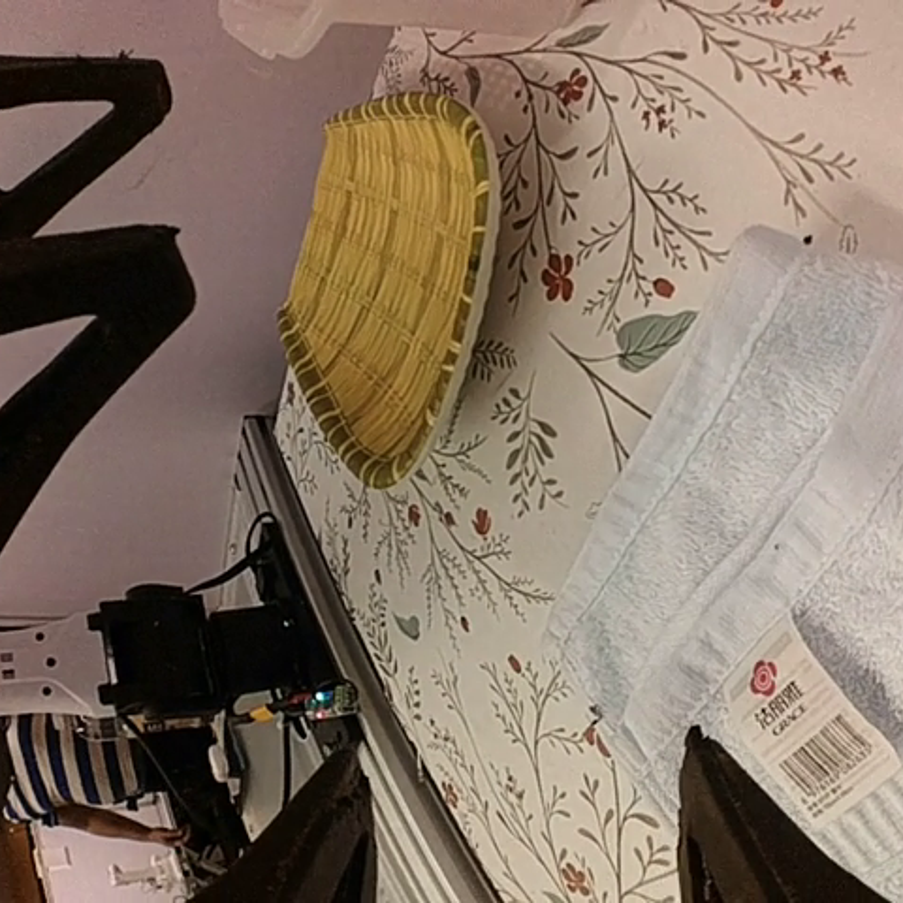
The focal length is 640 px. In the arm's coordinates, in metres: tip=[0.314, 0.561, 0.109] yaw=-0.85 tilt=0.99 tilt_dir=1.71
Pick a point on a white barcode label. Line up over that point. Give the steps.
White barcode label: at (796, 719)
Spot straight below the gripper: (783, 660)
Error right in the picture ≈ 0.007 m
Error up in the picture ≈ -0.014 m
Picture right, in the arm's axes = (cos(yaw), sin(yaw)) = (cos(-0.85), sin(-0.85)) = (0.660, -0.751)
Picture up, in the arm's axes = (-sin(yaw), cos(yaw)) = (0.751, 0.660)
Move = error right × picture right + error up × picture up = 0.007 × (0.660, -0.751) + (-0.014) × (0.751, 0.660) = (-0.006, -0.014) m
Target = tip + move = (0.314, 0.561) + (-0.006, -0.014) = (0.308, 0.547) m
Distance to move = √((-0.006)² + (-0.014)²) = 0.015 m
Lined up before moving (within 0.02 m)? 0.015 < 0.02, so yes
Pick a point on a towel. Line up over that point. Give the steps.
Towel: at (871, 471)
Spot straight below the gripper: (783, 660)
Error right in the picture ≈ 0.022 m
Error up in the picture ≈ 0.047 m
Picture right, in the arm's axes = (cos(yaw), sin(yaw)) = (cos(-0.85), sin(-0.85)) = (0.660, -0.751)
Picture up, in the arm's axes = (-sin(yaw), cos(yaw)) = (0.751, 0.660)
Move = error right × picture right + error up × picture up = 0.022 × (0.660, -0.751) + 0.047 × (0.751, 0.660) = (0.050, 0.014) m
Target = tip + move = (0.314, 0.561) + (0.050, 0.014) = (0.364, 0.575) m
Distance to move = √(0.050² + 0.014²) = 0.052 m
Lined up before moving (within 0.02 m)? 0.052 ≥ 0.02, so no
